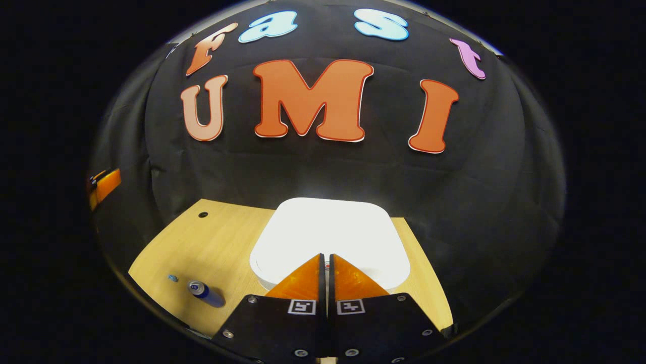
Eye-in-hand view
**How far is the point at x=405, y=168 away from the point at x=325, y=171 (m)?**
0.279

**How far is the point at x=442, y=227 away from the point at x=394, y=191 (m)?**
0.345

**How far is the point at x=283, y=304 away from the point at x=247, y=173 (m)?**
0.608

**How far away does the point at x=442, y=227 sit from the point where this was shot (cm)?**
58.3

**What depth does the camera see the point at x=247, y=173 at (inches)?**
22.9

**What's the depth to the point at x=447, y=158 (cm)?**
45.7

